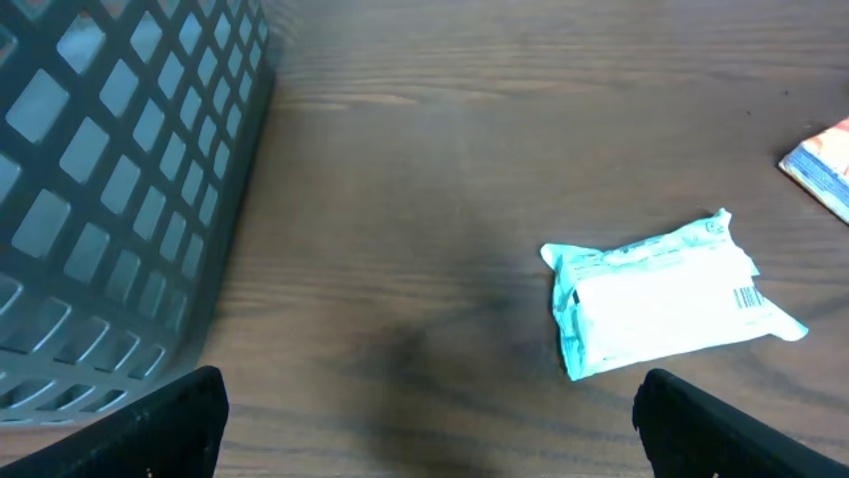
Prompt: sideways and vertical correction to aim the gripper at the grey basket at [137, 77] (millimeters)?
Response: 135 millimeters left and 52 millimeters up, roughly.

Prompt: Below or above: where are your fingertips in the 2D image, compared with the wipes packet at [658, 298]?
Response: In the 2D image, the fingertips are below the wipes packet at [658, 298].

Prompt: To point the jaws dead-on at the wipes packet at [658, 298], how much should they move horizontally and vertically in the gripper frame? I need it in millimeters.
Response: The gripper should go 128 millimeters right and 62 millimeters down.

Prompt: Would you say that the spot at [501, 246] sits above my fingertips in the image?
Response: Yes.

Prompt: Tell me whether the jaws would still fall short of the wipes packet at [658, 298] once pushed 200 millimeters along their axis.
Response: No.

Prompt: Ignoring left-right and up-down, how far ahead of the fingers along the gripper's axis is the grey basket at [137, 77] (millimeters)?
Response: Still 141 millimeters.

